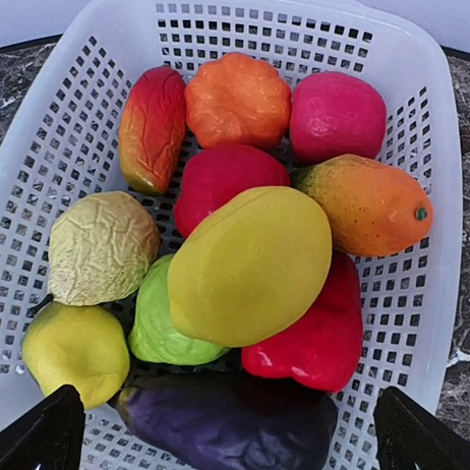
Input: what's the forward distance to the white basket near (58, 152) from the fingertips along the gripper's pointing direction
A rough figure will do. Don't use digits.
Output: One hundred fifty-four millimetres
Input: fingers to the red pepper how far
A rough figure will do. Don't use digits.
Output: Ninety-one millimetres
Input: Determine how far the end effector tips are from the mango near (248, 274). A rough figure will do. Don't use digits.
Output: Fifty-four millimetres
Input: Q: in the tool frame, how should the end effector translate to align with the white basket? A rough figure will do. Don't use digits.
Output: Left by one hundred seventeen millimetres and up by forty-six millimetres
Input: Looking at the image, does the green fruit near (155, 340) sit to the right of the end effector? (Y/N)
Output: N
